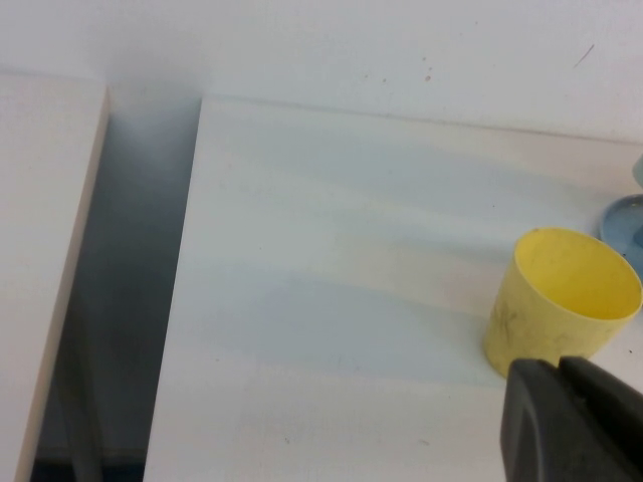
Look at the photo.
more distant of point column 184, row 155 / point column 277, row 366	Point column 184, row 155
more distant of point column 288, row 209 / point column 334, row 82	Point column 334, row 82
more distant of point column 588, row 143 / point column 583, row 428	Point column 588, row 143
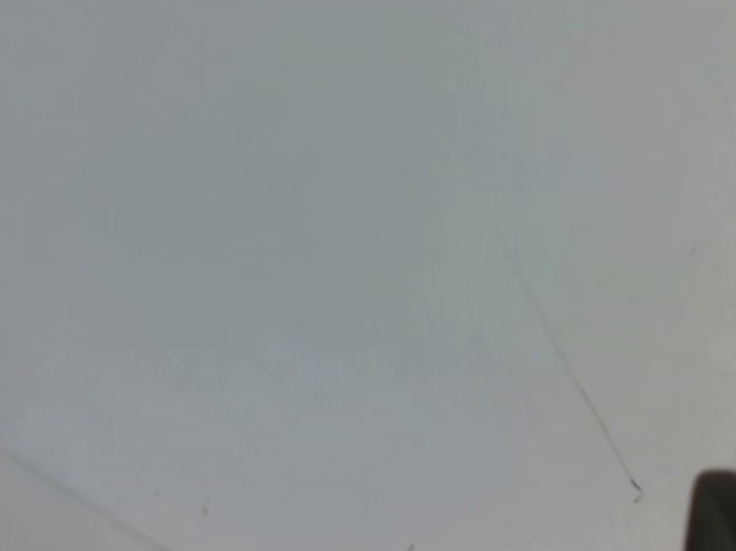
more distant of point column 605, row 317 / point column 120, row 144	Point column 120, row 144
more distant of point column 585, row 484 / point column 198, row 431	Point column 198, row 431
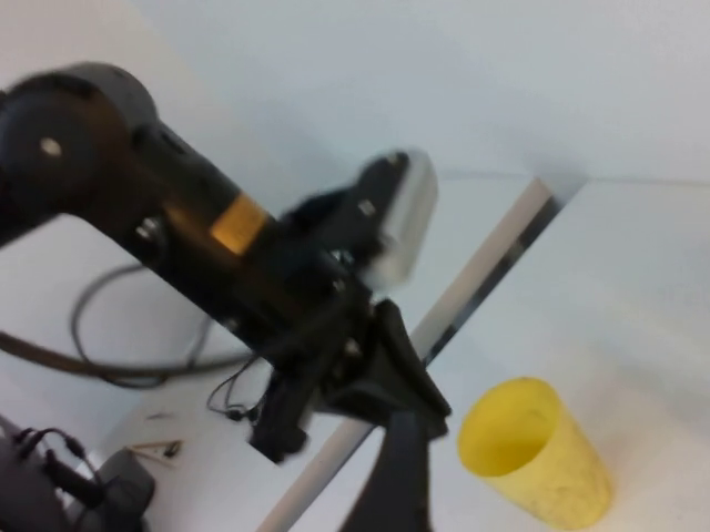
more distant of point column 288, row 136 / point column 490, row 42	Point column 288, row 136
more distant of point column 111, row 231 / point column 469, row 277	Point column 469, row 277
